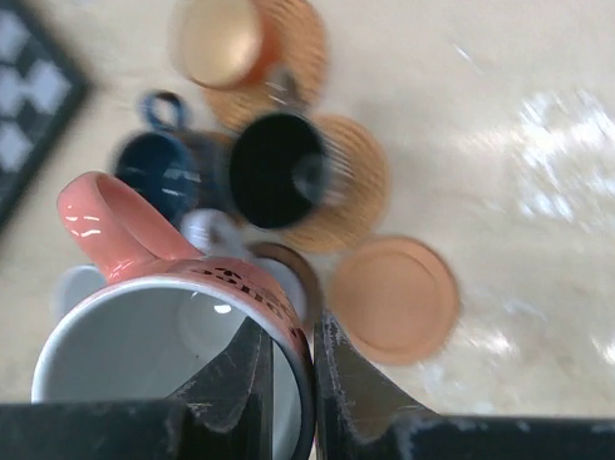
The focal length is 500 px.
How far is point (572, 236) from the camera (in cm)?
29.4
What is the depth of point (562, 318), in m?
0.300
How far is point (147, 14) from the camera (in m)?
0.409
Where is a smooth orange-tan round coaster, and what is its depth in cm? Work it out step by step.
Pixel: (394, 300)
Edges: (364, 246), (431, 355)
Size in pixels = sqrt((431 - 364)**2 + (355 - 246)**2) = 128 px
True size ~ 8.6 cm
Depth = focal length * true size / size in pixels = 500 * 8.6 / 128 = 33.6 cm
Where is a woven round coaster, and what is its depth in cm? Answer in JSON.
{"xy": [296, 18], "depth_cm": 35.1}
